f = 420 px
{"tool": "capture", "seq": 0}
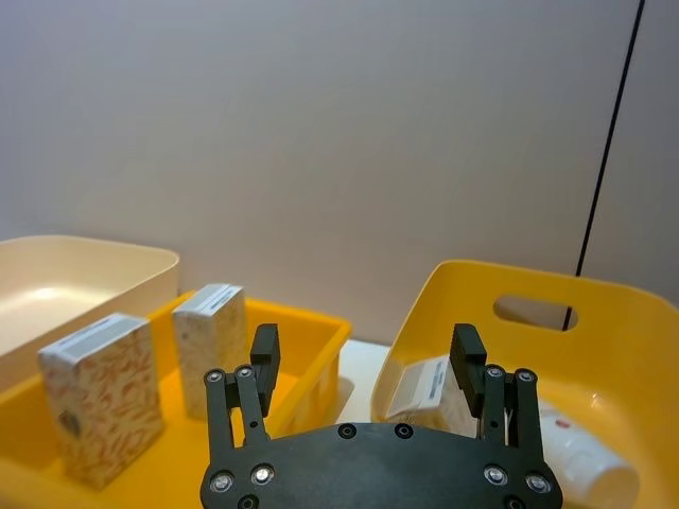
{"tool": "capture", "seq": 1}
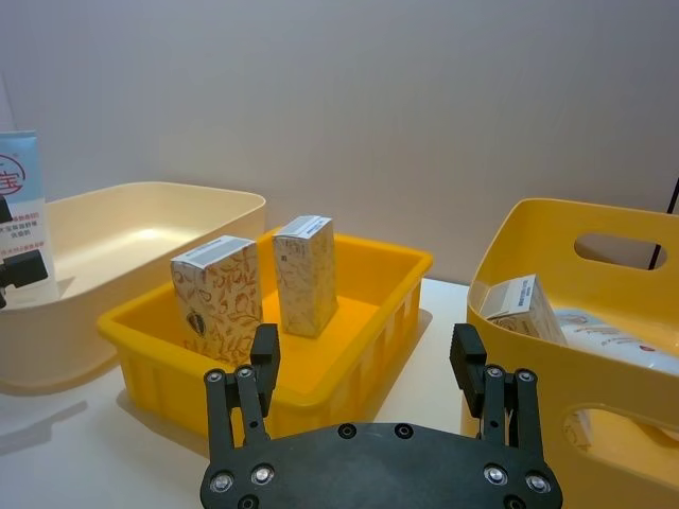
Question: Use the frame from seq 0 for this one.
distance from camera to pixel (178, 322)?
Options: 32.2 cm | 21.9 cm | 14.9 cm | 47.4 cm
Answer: 32.2 cm

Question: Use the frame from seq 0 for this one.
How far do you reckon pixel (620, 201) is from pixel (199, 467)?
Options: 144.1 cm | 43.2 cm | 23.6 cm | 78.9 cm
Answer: 43.2 cm

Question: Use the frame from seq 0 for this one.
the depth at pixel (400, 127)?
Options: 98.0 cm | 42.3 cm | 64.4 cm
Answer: 42.3 cm

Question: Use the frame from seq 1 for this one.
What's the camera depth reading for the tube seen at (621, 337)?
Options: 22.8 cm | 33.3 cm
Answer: 33.3 cm

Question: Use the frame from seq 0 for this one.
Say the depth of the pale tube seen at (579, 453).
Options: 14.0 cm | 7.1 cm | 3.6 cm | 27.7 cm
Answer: 27.7 cm

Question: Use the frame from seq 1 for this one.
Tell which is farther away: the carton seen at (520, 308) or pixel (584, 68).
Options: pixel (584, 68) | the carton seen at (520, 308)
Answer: pixel (584, 68)

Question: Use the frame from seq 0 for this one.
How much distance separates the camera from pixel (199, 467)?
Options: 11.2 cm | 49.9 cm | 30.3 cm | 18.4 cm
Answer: 30.3 cm

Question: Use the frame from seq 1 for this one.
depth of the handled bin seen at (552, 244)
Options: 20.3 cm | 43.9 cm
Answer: 43.9 cm

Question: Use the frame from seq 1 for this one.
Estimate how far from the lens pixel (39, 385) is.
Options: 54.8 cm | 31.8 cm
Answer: 31.8 cm

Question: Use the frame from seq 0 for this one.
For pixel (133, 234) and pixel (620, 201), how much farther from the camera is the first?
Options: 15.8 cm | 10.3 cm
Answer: 15.8 cm

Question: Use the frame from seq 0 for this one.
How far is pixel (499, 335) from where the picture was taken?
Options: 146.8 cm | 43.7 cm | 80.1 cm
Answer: 43.7 cm

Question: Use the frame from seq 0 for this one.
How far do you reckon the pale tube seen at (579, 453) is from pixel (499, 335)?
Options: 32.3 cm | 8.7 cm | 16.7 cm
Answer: 16.7 cm

